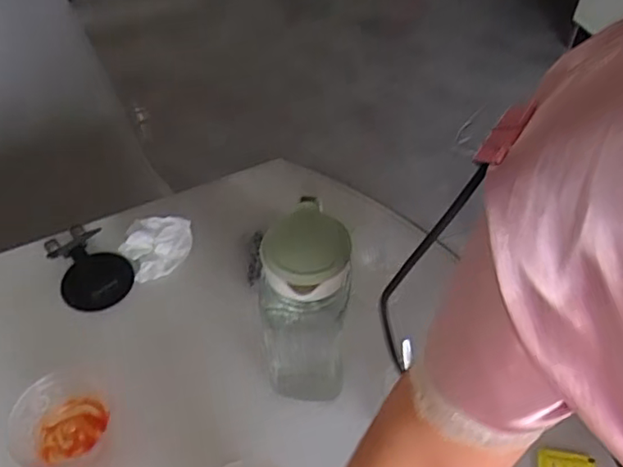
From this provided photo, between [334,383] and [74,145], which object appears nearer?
[334,383]

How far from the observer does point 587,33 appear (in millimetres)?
2284

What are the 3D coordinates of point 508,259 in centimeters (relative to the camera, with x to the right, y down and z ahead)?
(9.5, 1.2, 29.3)

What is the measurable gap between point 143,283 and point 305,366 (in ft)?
0.865

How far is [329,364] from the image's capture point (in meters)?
0.642

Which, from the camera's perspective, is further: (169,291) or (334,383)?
(169,291)

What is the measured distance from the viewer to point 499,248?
295 mm

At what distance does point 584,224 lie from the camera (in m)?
0.262

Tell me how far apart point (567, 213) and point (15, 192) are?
4.748 feet

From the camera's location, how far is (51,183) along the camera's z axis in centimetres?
148.9

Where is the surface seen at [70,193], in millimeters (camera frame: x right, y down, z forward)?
(-613, -101, 1545)

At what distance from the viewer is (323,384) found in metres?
0.657

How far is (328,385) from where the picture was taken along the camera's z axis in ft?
2.157

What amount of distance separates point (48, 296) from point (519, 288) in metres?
0.623

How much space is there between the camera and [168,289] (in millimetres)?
779

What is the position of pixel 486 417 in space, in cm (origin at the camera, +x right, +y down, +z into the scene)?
(10.3, 10.8, 35.7)

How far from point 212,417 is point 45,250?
326 mm

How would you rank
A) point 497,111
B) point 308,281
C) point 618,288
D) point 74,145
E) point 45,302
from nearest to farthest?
point 618,288 → point 308,281 → point 45,302 → point 74,145 → point 497,111

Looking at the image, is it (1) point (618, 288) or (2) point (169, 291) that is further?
(2) point (169, 291)

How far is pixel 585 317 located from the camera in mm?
291

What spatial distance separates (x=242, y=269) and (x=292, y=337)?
0.647 ft

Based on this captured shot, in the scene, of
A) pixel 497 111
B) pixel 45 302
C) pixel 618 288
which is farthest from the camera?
pixel 497 111

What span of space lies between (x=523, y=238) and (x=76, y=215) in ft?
4.916
